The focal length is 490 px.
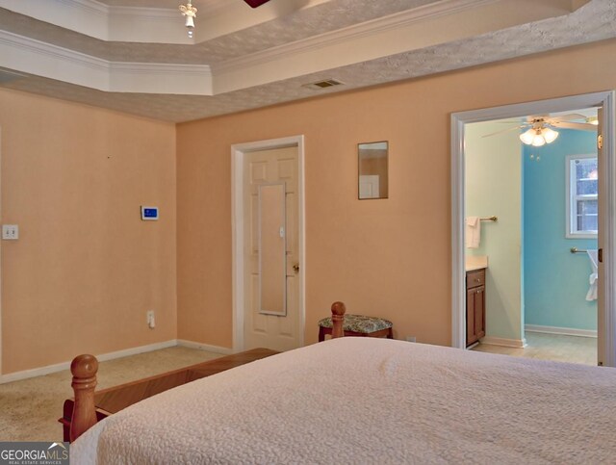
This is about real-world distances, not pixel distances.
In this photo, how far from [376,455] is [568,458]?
1.41 ft

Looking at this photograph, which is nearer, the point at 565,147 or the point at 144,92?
the point at 144,92

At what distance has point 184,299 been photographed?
5.38m

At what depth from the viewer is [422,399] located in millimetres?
1480

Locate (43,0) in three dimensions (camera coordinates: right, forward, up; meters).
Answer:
(-1.73, 3.18, 1.52)

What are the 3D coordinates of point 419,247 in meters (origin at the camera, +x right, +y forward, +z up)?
(0.87, 3.80, -0.12)

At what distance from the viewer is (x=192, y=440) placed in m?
1.23

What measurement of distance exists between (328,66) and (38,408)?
3187 millimetres

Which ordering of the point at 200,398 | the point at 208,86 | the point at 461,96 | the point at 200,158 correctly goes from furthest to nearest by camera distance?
the point at 200,158 > the point at 208,86 > the point at 461,96 > the point at 200,398

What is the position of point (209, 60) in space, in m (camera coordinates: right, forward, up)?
(-0.83, 4.08, 1.45)

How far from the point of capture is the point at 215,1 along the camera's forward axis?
3.40 meters

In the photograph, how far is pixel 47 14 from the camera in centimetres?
322

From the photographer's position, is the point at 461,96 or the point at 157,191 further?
the point at 157,191

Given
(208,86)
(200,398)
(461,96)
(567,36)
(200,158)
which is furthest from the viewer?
(200,158)

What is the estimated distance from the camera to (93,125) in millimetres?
4645

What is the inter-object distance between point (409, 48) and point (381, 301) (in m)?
1.95

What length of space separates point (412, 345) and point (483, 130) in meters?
3.96

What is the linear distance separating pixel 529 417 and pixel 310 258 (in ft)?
10.3

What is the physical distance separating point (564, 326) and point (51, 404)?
5.43 meters

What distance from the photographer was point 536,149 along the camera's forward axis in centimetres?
597

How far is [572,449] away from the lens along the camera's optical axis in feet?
3.74

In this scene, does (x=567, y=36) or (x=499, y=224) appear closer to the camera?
(x=567, y=36)

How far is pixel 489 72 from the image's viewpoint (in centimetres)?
346
